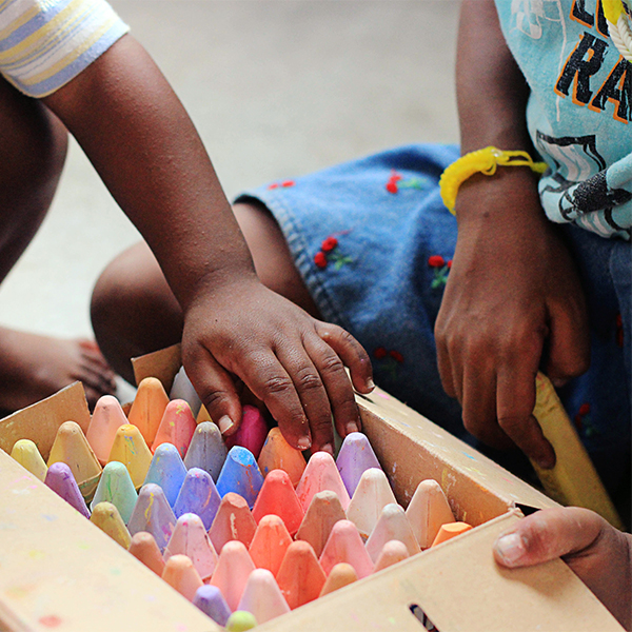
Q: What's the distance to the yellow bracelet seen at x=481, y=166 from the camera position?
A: about 25.3 in
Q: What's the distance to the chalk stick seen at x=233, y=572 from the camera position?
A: about 19.3 in
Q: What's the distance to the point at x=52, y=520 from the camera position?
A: about 19.1 in
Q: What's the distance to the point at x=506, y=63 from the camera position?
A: about 26.5 in
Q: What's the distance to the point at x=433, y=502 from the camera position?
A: about 20.8 in
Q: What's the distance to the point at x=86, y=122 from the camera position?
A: about 25.0 in
